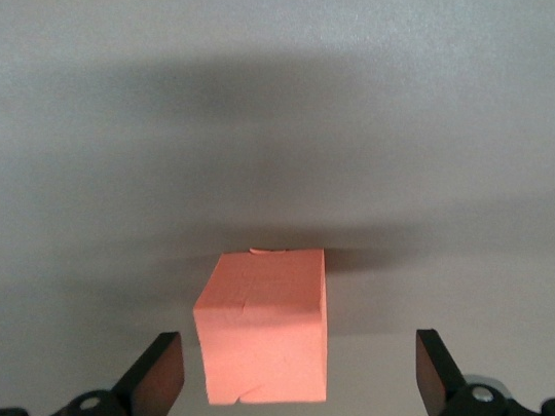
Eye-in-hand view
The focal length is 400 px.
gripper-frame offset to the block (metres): left: 0.02, then up: 0.00, then forward: 0.03
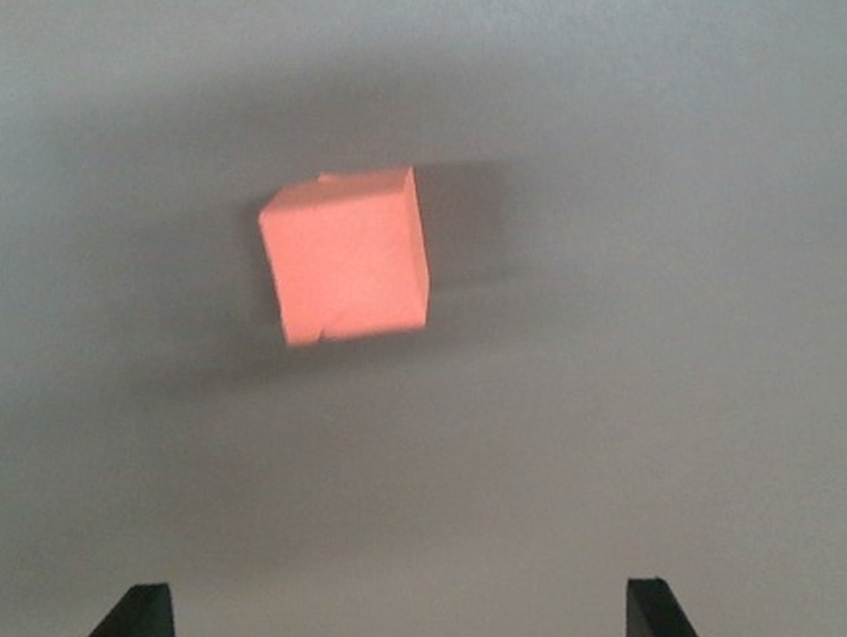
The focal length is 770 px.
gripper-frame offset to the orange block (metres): left: 0.03, then up: 0.07, then forward: 0.17
